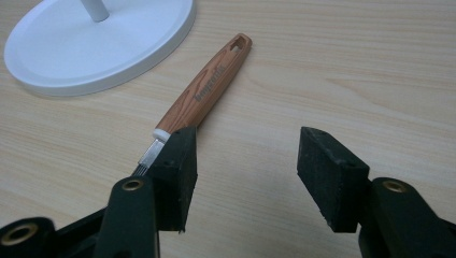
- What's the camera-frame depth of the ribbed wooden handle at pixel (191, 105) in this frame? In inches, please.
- 6.4 inches
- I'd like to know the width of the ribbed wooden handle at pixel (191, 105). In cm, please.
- 2.2 centimeters
